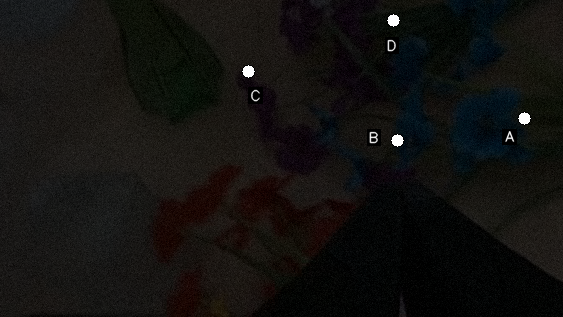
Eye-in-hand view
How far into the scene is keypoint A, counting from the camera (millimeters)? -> Around 328 millimetres.
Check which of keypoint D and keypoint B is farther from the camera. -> Keypoint D.
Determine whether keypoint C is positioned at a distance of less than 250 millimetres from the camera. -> No.
